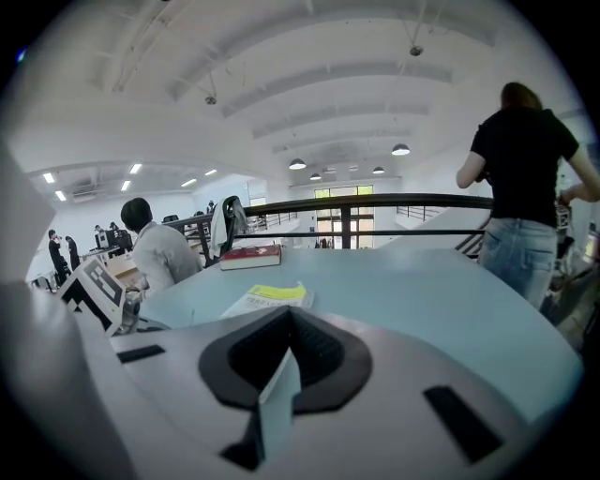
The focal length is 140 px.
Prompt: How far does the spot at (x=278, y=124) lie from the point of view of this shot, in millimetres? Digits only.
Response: 3502

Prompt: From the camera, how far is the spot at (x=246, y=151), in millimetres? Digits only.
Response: 3867

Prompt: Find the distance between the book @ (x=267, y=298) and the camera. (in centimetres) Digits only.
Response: 35.3

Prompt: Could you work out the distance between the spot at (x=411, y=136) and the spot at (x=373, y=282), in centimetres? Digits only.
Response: 609.3

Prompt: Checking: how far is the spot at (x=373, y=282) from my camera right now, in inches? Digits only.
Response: 15.0

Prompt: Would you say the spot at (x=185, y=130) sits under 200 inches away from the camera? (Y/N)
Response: Y

